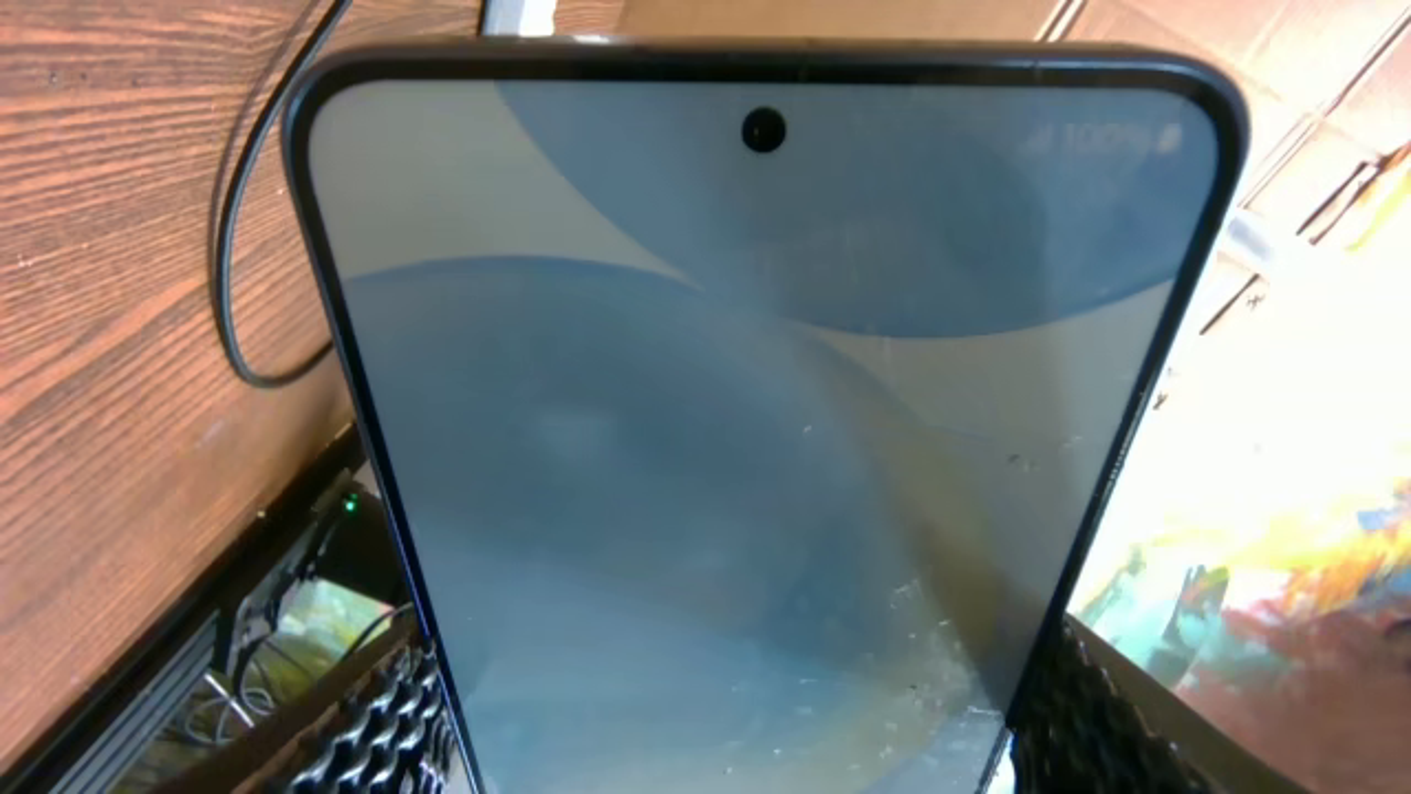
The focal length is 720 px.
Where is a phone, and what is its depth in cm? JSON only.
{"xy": [757, 287], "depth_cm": 6.2}
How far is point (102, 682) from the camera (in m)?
0.331
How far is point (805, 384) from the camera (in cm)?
6.7
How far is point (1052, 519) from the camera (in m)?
0.076
